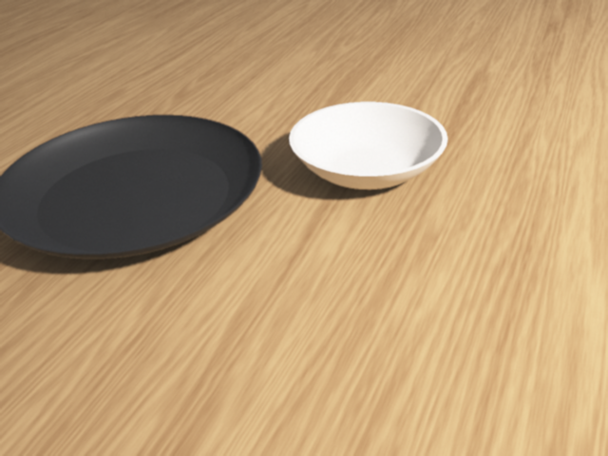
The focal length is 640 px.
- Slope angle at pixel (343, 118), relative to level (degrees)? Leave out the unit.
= 55
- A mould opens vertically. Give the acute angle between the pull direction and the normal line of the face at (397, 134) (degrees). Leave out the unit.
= 43
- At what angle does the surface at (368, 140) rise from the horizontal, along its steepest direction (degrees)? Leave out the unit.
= 30
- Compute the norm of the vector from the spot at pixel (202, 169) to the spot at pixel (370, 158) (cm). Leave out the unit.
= 13
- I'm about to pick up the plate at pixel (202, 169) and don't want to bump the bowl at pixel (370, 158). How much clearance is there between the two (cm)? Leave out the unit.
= 2
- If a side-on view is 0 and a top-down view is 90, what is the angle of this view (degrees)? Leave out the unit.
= 36
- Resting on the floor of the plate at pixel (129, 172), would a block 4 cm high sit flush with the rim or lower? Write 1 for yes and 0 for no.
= 0
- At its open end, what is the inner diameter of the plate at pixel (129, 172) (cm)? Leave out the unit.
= 18
